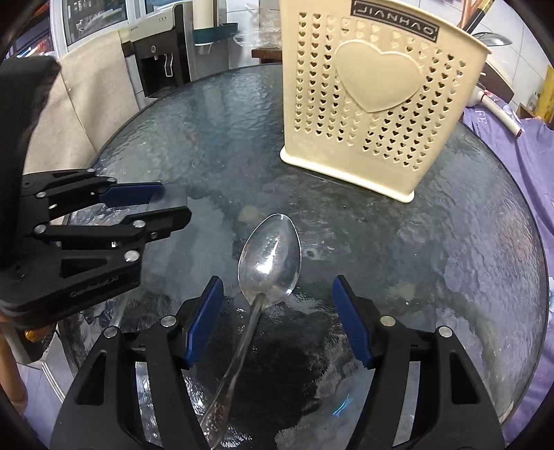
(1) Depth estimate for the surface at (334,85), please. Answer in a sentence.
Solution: From where the picture was taken, the surface at (334,85) is about 12 centimetres away.
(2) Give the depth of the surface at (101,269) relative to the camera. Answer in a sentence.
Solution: The surface at (101,269) lies at roughly 6 centimetres from the camera.
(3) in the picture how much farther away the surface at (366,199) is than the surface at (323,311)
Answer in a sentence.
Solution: The range offset of the surface at (366,199) beyond the surface at (323,311) is 5 centimetres.
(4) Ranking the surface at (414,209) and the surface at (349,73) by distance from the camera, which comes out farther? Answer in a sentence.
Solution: Between the surface at (414,209) and the surface at (349,73), the more distant from the lens is the surface at (414,209).
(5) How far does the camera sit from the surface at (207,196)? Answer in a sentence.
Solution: From where the picture was taken, the surface at (207,196) is about 17 centimetres away.
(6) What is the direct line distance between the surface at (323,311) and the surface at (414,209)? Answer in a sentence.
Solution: Going straight from the surface at (323,311) to the surface at (414,209) covers 13 centimetres.
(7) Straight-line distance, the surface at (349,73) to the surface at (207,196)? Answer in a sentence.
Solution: The Euclidean distance from the surface at (349,73) to the surface at (207,196) measures 14 centimetres.
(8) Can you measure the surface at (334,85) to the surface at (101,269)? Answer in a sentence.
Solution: A straight line from the surface at (334,85) to the surface at (101,269) would be 17 centimetres long.
